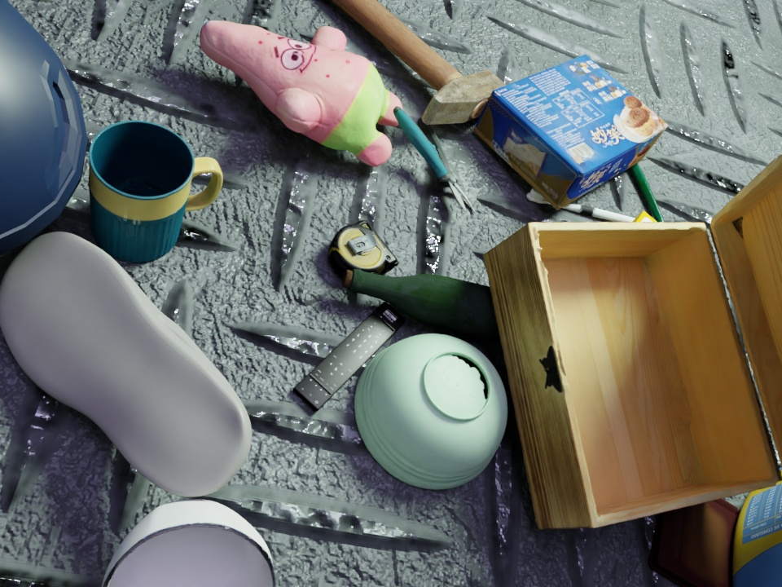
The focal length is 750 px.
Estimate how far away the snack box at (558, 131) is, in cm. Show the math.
Edge pixels: (510, 82), (613, 178)
Actual span: about 18.0 cm
Span in pixels = sqrt((613 - 510)^2 + (178 - 82)^2) = 141 px
Depth = focal length * actual span / span in pixels = 750 * 18.0 / 141 = 95.7 cm
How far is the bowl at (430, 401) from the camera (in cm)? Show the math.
Edge pixels: (430, 333), (430, 489)
Actual span: about 14.5 cm
Span in pixels = 489 - 333 = 156 px
Depth = focal length * actual span / span in pixels = 750 * 14.5 / 156 = 69.7 cm
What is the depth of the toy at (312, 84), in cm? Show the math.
Edge pixels: (215, 20), (379, 165)
Actual span: about 23.7 cm
Span in pixels = sqrt((379 - 215)^2 + (165 - 20)^2) = 219 px
Depth = focal length * actual span / span in pixels = 750 * 23.7 / 219 = 81.2 cm
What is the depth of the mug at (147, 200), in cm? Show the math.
Edge pixels: (144, 121), (144, 263)
Actual span: about 12.7 cm
Span in pixels = 263 - 121 = 142 px
Depth = focal length * actual span / span in pixels = 750 * 12.7 / 142 = 67.1 cm
